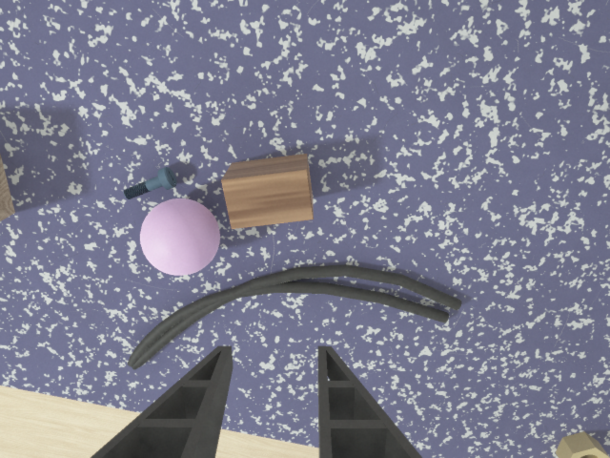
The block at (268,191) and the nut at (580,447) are 10.9 inches apart.
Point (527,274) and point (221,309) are 7.2 inches apart.
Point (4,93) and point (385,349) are 10.1 inches apart.
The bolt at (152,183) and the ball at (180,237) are 1.6 inches apart.
